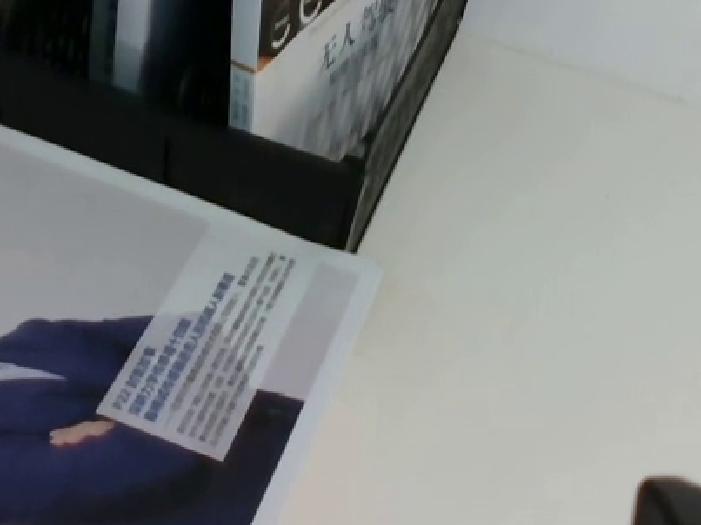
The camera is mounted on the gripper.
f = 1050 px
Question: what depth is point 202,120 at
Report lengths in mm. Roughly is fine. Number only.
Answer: 431

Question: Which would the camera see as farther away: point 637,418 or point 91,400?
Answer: point 637,418

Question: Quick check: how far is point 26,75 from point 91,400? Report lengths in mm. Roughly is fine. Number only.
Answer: 148

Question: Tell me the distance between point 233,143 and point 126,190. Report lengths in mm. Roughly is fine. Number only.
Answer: 59

